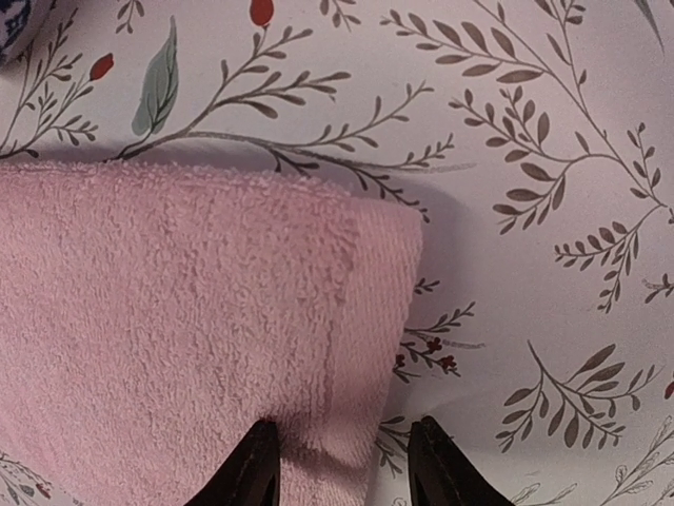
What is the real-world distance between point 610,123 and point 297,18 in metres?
0.09

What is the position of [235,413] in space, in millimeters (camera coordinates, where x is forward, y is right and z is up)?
(90, -29, -45)

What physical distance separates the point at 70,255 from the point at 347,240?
81 mm

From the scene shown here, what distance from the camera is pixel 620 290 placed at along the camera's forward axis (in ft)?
0.26

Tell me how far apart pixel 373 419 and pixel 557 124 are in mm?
89

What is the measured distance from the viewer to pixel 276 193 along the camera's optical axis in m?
0.08

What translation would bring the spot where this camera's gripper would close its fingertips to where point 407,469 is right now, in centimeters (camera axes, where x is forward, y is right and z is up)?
(0.4, 2.0, -1.7)

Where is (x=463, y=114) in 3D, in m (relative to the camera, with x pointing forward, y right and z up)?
(0.076, 0.029, 0.031)

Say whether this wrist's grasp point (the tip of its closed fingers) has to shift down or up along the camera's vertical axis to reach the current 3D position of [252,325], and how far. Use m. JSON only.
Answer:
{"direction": "up", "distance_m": 0.034}

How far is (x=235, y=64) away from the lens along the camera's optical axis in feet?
0.25

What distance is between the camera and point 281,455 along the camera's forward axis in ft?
0.30

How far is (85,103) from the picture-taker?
81 mm

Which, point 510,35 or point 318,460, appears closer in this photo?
point 510,35

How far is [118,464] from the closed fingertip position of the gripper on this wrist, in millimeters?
89

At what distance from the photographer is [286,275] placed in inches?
3.22

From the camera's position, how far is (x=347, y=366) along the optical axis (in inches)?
3.35

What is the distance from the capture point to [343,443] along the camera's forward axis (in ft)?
0.30

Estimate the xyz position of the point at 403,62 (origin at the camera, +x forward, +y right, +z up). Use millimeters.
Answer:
(74, 15, 43)

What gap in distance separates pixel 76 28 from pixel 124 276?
0.265ft

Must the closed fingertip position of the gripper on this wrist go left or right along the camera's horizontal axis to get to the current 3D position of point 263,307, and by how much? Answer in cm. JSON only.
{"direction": "left", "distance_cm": 1.9}

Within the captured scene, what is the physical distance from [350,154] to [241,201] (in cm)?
2.7

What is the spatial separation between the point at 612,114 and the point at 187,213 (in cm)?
11.2

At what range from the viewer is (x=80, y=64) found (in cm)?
7.9
